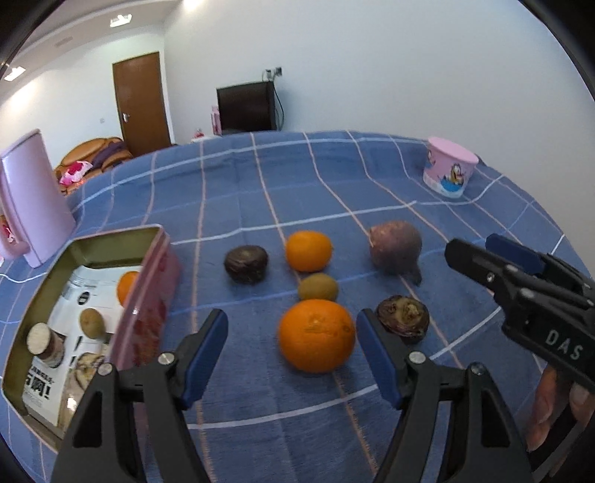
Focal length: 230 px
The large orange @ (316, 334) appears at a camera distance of 117mm.
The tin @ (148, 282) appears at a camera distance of 137mm.
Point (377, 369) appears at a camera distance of 79mm.
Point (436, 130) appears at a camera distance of 786mm.
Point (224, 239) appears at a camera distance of 230mm.
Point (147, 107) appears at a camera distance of 2736mm.
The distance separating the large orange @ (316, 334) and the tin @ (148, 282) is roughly 118mm.
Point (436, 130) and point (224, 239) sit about 1091mm from each other.
